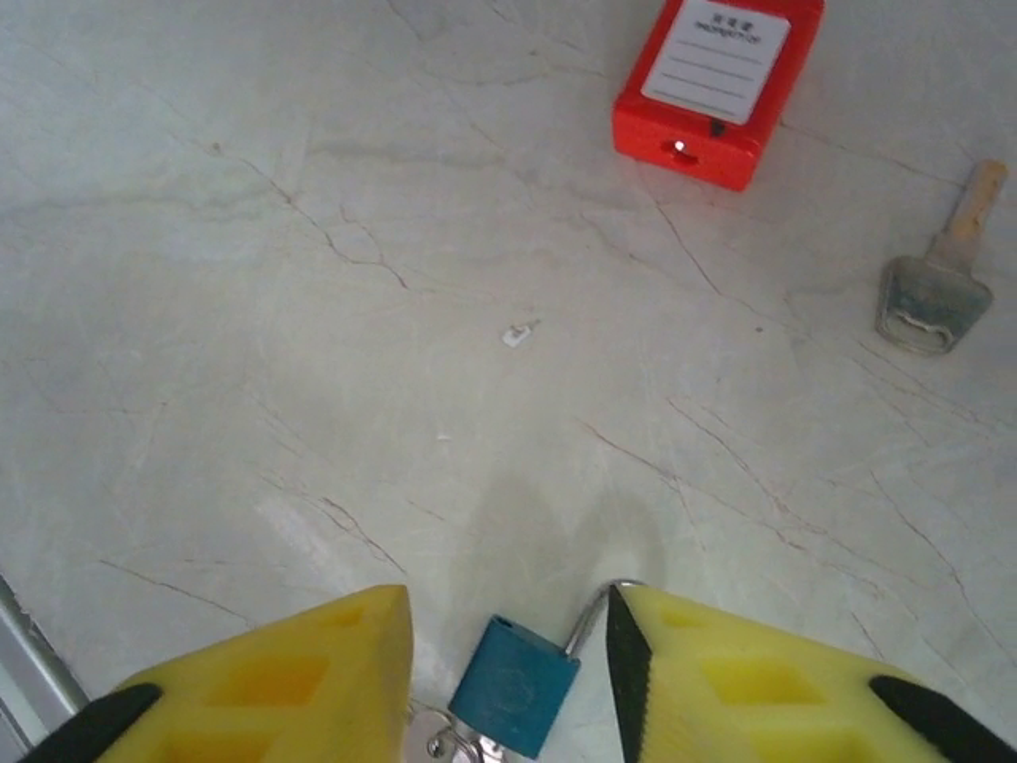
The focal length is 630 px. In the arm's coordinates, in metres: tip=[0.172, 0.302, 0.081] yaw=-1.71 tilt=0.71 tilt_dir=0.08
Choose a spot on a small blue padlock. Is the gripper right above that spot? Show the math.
Small blue padlock: pixel (514, 687)
Where the gripper would land: (561, 582)
Gap right in the image: about -0.011 m
Gap up in the image: about -0.023 m
Image right, in the arm's axes = (cos(yaw), sin(yaw)) = (cos(-1.71), sin(-1.71)) = (-0.139, -0.990)
Image up, in the arm's axes = (-sin(yaw), cos(yaw)) = (0.990, -0.139)
Move = gap right * image right + gap up * image up = -0.011 * (-0.139, -0.990) + (-0.023) * (0.990, -0.139) = (-0.021, 0.014) m
Goal = tip + move = (0.172, 0.302) + (-0.021, 0.014) = (0.151, 0.316) m
Length of the move = sqrt((-0.021)^2 + 0.014^2) = 0.025 m
Lined up (within 0.02 m)? 0.025 >= 0.02, so no
